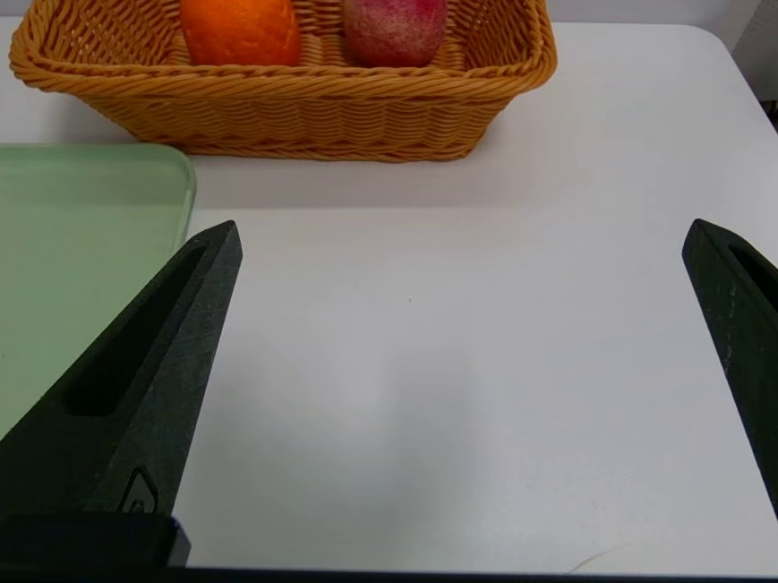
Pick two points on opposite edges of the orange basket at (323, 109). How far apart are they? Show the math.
Physical size: about 29.1 cm
Edges: (11, 50), (554, 50)
Apparent size = 554 - 11 = 543 px
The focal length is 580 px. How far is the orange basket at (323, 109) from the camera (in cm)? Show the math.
Depth = focal length * physical size / apparent size = 580 * 29.1 / 543 = 31.1 cm
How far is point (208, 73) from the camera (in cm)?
29.8
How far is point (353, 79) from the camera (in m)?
0.30
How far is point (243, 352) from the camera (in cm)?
30.2
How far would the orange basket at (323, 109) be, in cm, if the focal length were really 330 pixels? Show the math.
Depth = focal length * physical size / apparent size = 330 * 29.1 / 543 = 17.7 cm
